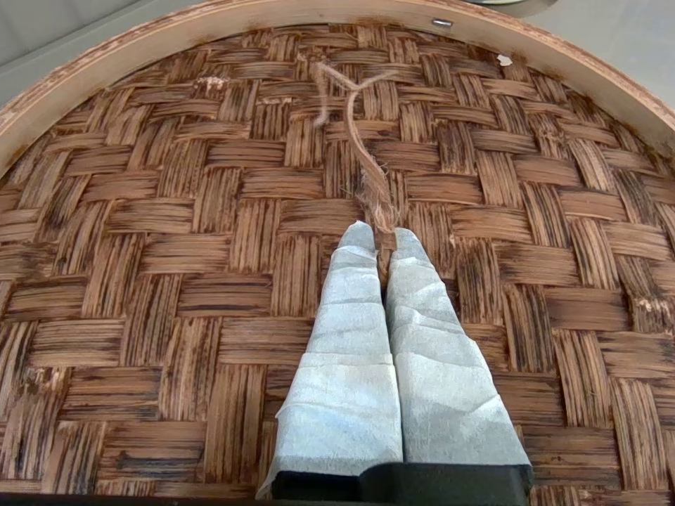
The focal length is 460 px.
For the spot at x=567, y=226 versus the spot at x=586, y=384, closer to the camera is the spot at x=586, y=384.
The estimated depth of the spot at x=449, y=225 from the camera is 15.6 cm.
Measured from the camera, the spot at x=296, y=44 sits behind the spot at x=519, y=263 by 4.8 cm.
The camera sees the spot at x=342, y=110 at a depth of 18.0 cm.
